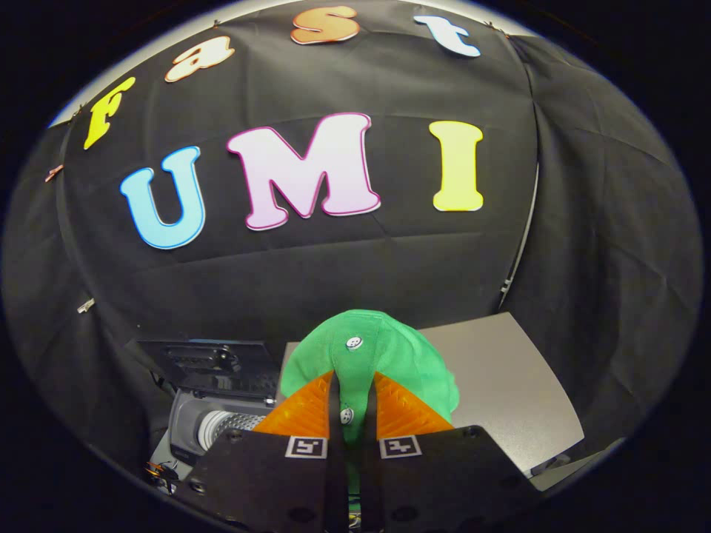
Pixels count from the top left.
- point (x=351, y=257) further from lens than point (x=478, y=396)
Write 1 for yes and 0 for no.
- 1
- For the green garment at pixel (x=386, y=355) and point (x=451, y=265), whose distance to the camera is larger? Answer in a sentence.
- Between the green garment at pixel (x=386, y=355) and point (x=451, y=265), the one lying at greater depth is point (x=451, y=265).
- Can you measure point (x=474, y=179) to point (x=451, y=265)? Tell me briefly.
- The estimated distance from point (x=451, y=265) to point (x=474, y=179) is 0.311 metres.
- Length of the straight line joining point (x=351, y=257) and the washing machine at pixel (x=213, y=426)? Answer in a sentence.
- distance from point (x=351, y=257) to the washing machine at pixel (x=213, y=426) is roughly 0.681 metres
